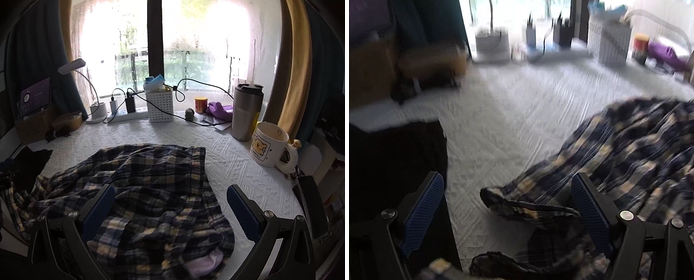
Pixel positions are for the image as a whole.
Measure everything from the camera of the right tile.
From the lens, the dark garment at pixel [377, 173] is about 8.1in away.
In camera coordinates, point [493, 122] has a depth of 12.0in.
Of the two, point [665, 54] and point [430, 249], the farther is point [665, 54].
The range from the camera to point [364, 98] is 13.3in.
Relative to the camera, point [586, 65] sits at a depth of 17.7in.
